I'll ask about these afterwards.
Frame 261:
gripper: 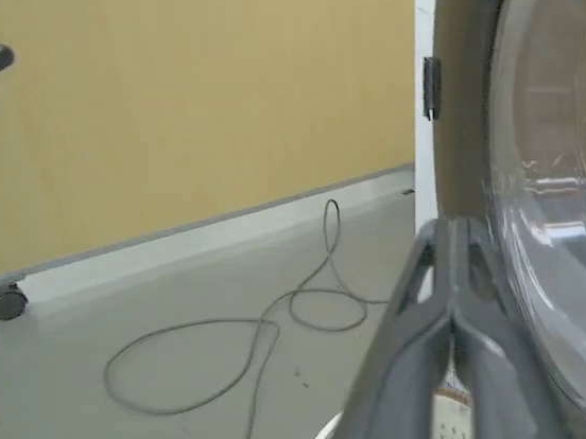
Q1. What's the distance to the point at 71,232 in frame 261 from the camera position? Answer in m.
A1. About 1.149 m

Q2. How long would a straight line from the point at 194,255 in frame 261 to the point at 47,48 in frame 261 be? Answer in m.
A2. About 0.486 m

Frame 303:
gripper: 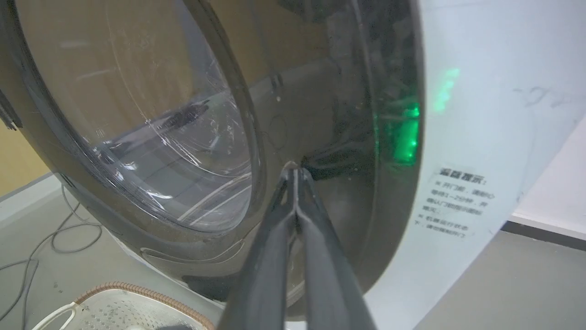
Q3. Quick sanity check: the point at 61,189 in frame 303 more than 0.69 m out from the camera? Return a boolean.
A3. True

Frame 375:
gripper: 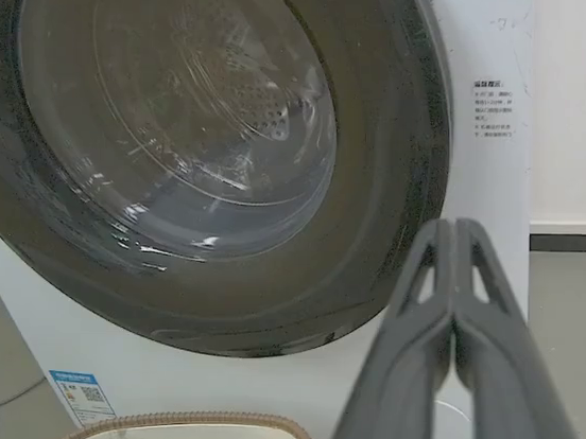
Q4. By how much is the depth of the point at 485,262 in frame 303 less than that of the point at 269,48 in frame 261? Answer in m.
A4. 0.546 m

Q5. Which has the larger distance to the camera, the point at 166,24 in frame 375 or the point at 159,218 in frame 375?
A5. The point at 159,218 in frame 375

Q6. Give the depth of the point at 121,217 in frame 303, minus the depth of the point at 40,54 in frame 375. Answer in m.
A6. -0.230 m

